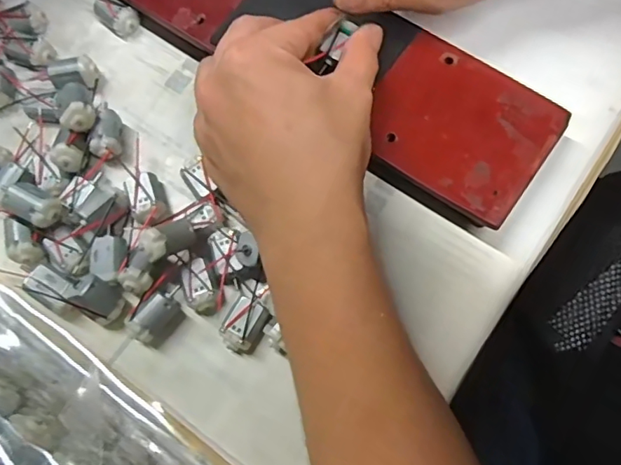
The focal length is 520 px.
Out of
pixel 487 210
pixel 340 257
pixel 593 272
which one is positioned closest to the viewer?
pixel 340 257

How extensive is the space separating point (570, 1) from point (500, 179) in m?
0.15

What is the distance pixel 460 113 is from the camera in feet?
0.96

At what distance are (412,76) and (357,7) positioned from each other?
51mm

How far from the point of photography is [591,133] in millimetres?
313

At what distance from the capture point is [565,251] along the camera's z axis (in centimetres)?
37.8

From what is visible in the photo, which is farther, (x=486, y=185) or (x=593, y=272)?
(x=593, y=272)

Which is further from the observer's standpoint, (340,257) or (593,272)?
(593,272)

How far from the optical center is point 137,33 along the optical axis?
1.147ft

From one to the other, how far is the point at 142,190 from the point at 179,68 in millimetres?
92

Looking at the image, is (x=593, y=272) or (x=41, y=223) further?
(x=593, y=272)

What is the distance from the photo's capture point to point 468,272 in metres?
0.29

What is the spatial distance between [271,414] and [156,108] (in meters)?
0.20

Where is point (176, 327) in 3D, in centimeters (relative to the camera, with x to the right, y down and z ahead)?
(-7.5, 5.3, 29.2)

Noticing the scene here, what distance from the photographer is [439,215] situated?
1.000 feet

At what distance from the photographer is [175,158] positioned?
0.32 metres

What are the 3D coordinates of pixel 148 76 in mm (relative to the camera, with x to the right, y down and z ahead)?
(-105, -102, 341)

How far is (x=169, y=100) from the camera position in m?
0.34

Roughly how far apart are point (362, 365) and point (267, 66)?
13.5cm

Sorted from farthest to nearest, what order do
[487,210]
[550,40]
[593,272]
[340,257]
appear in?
[593,272]
[550,40]
[487,210]
[340,257]

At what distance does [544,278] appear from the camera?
380 millimetres

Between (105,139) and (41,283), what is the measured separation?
0.09 m

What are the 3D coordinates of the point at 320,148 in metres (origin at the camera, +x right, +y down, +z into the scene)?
(0.004, -0.037, 0.229)
